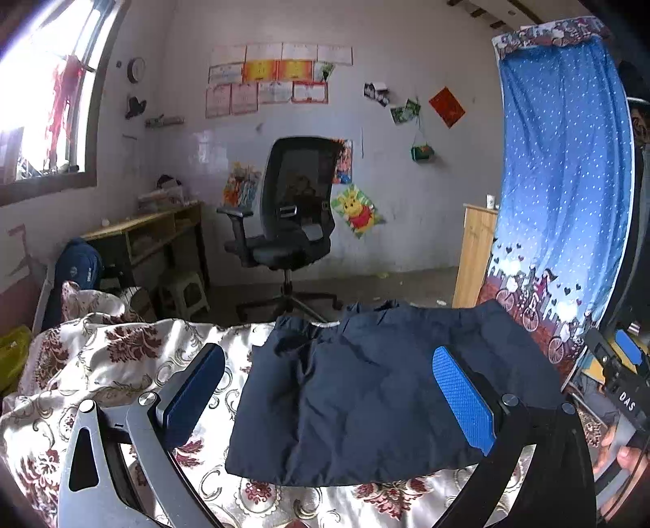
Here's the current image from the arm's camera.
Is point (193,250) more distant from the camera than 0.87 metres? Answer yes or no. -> Yes.
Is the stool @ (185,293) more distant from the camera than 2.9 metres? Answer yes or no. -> No.
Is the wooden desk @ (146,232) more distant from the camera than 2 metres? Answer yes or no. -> No.
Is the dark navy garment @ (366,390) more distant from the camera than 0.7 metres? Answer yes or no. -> No.
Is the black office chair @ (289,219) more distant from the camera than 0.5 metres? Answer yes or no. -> Yes.
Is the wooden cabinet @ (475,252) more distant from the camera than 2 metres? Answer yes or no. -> No.
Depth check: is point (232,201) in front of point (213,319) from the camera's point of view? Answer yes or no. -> No.
